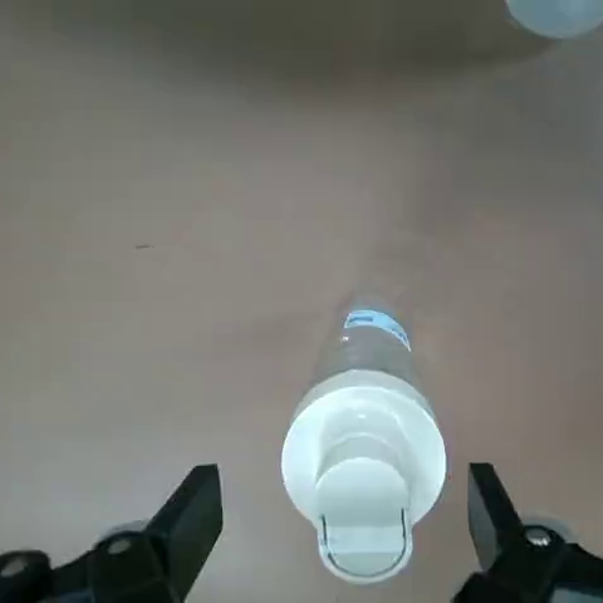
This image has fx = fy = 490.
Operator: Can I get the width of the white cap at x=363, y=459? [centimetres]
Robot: 5.5 centimetres
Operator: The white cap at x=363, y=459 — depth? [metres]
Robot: 0.136 metres
